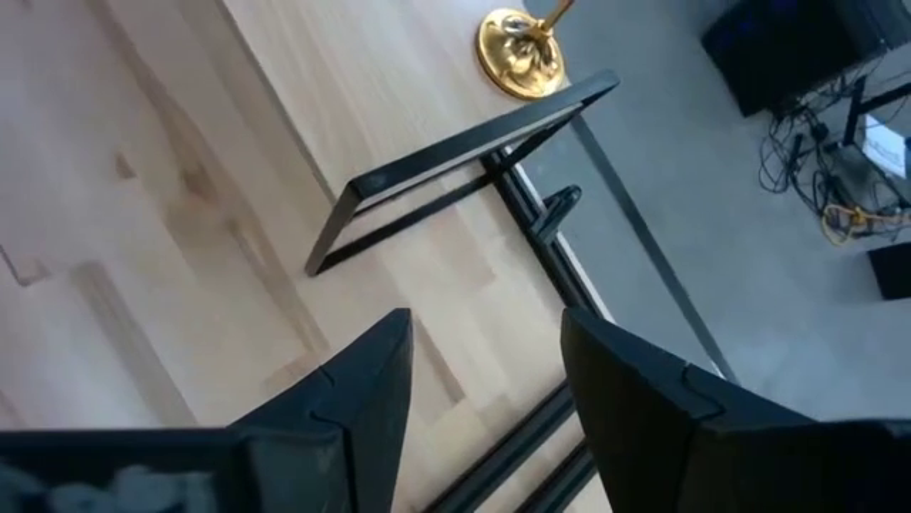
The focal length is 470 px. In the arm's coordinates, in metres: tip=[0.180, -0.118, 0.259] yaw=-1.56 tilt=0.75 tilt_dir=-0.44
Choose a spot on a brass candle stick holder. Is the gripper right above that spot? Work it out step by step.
Brass candle stick holder: at (520, 56)
Going straight down, the gripper lands at: (330, 377)
Offset right in the picture ≈ 0.083 m
Offset up in the picture ≈ 0.197 m
Picture right, in the arm's axes = (cos(yaw), sin(yaw)) = (cos(-1.56), sin(-1.56)) = (0.011, -1.000)
Picture up, in the arm's axes = (-sin(yaw), cos(yaw)) = (1.000, 0.011)
Move = offset right × picture right + offset up × picture up = 0.083 × (0.011, -1.000) + 0.197 × (1.000, 0.011) = (0.198, -0.081) m
Goal = tip + move = (0.180, -0.118) + (0.198, -0.081) = (0.378, -0.199) m
Length of the move = √(0.198² + (-0.081)²) = 0.214 m
Lined up (within 0.02 m)? 0.214 ≥ 0.02, so no
